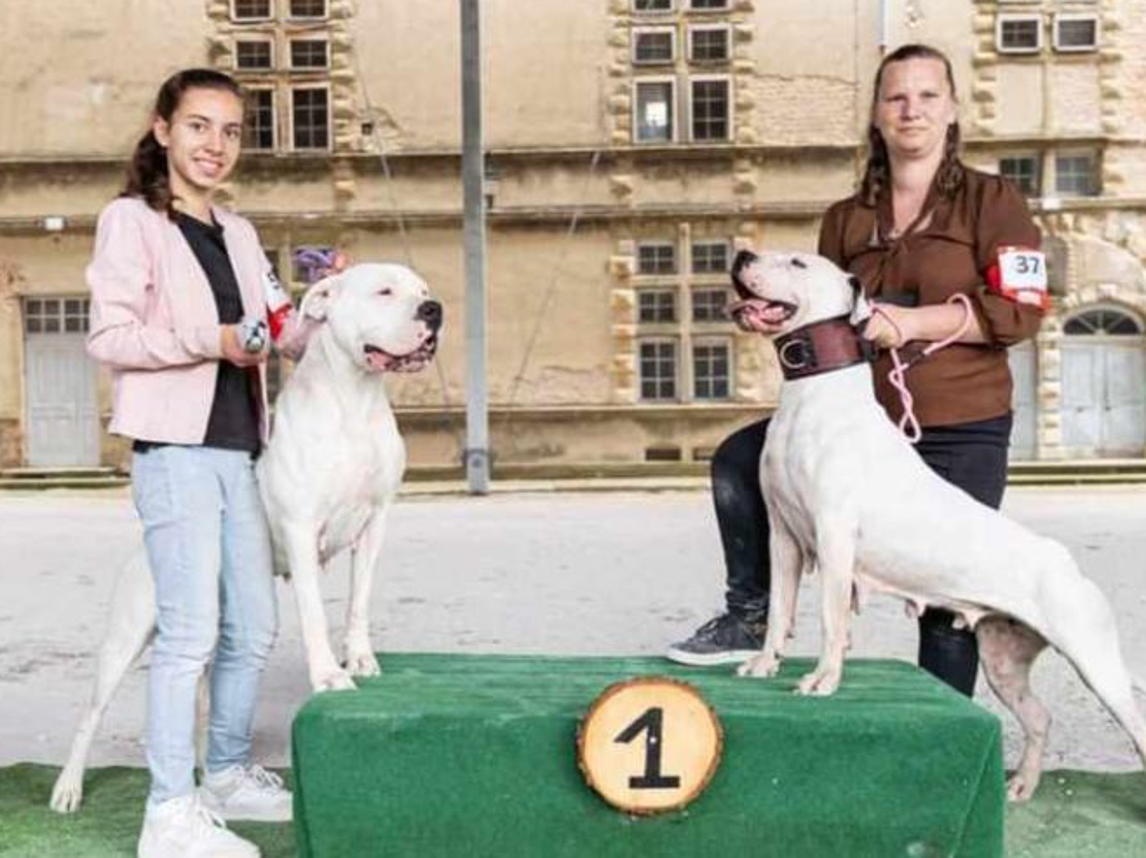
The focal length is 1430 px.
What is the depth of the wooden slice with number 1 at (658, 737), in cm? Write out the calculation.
Opposite edges: (575, 745), (724, 745)
Actual size: about 23.5 cm
Size in pixels = 724 - 575 = 149 px
Depth = focal length * actual size / size in pixels = 1430 * 23.5 / 149 = 225.5 cm
